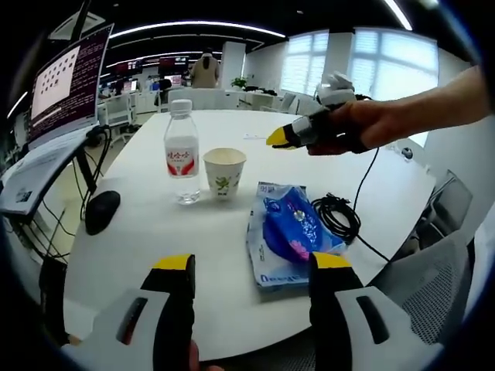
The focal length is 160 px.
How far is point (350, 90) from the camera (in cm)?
20.1
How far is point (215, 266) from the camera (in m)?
0.189
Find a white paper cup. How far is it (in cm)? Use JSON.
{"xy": [220, 171], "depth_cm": 25.4}
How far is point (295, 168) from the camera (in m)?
0.437
